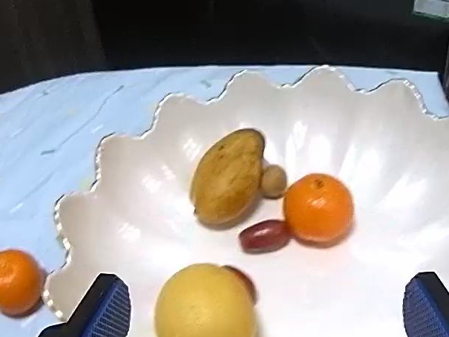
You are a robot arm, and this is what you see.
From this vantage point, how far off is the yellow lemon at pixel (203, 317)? 209 mm
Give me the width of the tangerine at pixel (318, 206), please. 45 mm
